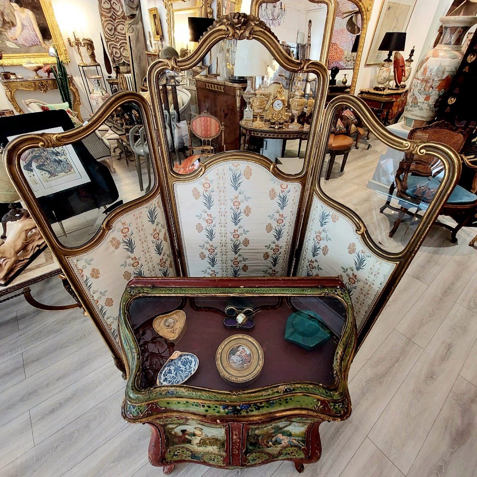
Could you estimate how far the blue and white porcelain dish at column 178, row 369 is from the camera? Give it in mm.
745 mm.
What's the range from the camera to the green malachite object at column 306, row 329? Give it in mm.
844 mm.
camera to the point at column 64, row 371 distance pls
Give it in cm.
119.9 cm.
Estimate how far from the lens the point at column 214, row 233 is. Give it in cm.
107.6 cm.
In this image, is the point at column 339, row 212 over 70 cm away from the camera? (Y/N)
Y.
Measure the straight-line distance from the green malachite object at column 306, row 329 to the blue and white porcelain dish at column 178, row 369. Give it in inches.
13.7 in.
